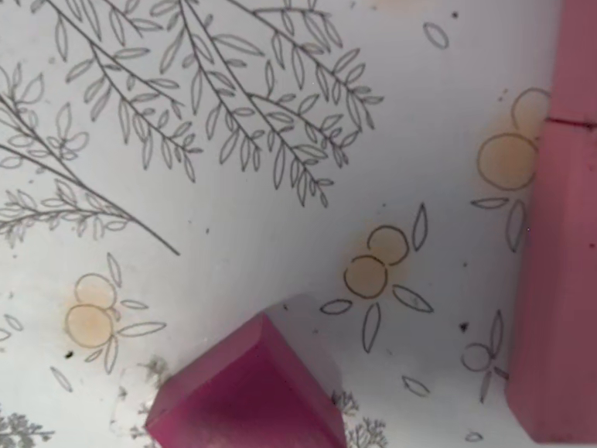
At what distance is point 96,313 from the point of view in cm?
11.5

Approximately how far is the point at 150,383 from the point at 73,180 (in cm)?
4.6

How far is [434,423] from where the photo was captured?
12.4 cm

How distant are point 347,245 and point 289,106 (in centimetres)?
3.0

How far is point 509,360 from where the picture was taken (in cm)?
12.1

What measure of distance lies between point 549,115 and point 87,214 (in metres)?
0.098

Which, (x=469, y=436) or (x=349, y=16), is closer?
(x=349, y=16)

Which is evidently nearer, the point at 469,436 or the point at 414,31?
the point at 414,31

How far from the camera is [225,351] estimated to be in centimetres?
10.8

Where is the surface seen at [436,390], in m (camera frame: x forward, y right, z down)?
(0.122, 0.032, 0.036)

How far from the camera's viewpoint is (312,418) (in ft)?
0.337

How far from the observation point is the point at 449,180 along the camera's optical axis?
110 millimetres

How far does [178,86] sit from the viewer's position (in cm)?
10.4

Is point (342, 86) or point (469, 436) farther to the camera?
point (469, 436)

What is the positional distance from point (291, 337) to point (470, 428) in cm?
4.8

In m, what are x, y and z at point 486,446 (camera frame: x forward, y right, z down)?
(0.126, 0.045, 0.050)

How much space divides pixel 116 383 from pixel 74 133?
53 millimetres

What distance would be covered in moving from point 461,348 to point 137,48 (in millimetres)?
92

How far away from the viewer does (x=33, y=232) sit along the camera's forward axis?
0.361 ft

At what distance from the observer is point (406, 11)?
0.334 ft

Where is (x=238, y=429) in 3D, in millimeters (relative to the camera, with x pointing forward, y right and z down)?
(103, -12, 37)
